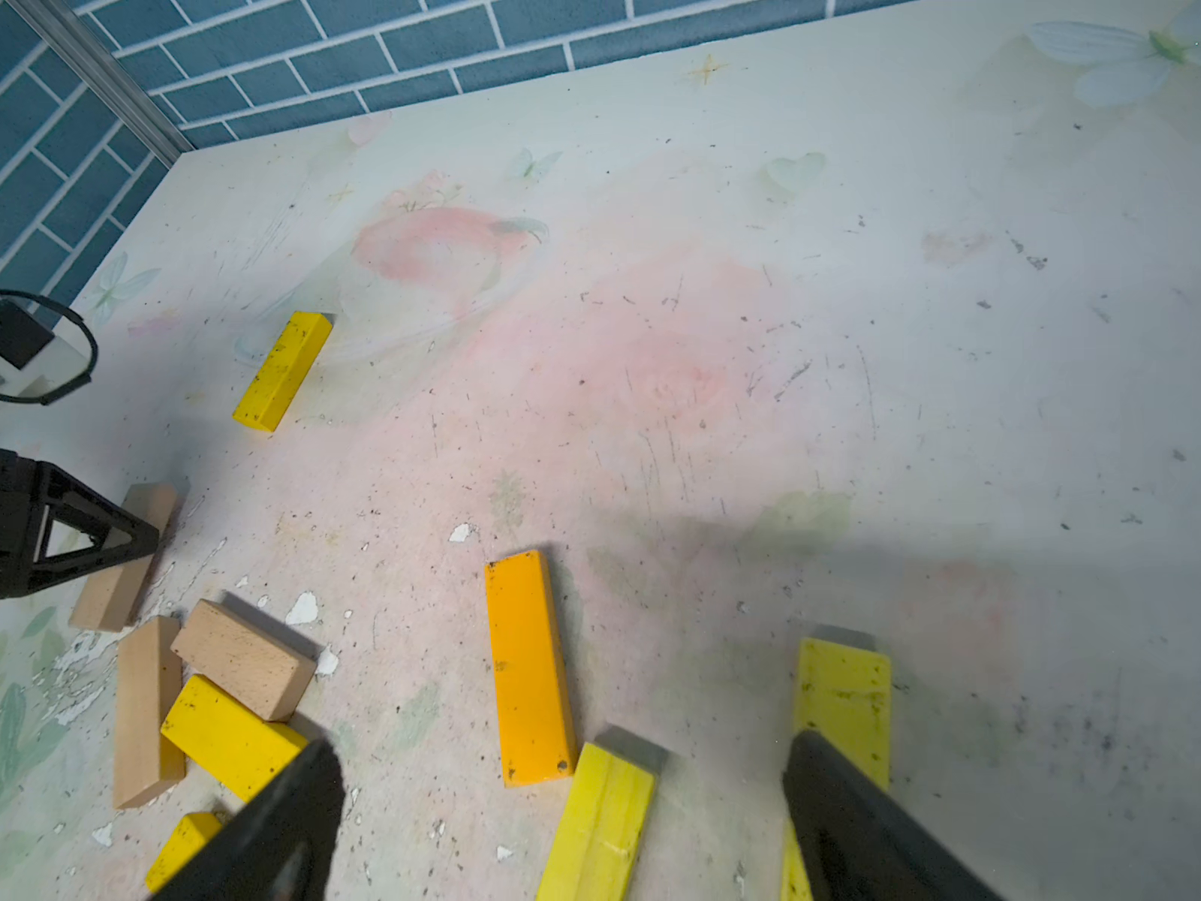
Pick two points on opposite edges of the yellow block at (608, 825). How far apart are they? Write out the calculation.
True size: about 2.9 cm
Opposite edges: (564, 812), (641, 836)
Size in the image = sqrt((641 - 564)^2 + (836 - 812)^2) = 81 px
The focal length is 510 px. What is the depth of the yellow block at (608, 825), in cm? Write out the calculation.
Depth = focal length * true size / size in the image = 510 * 2.9 / 81 = 18.3 cm
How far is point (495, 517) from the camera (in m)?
0.277
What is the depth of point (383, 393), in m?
0.346
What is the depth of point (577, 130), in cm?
40.9
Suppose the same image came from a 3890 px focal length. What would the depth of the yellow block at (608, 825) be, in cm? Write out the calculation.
Depth = focal length * true size / size in the image = 3890 * 2.9 / 81 = 139.3 cm
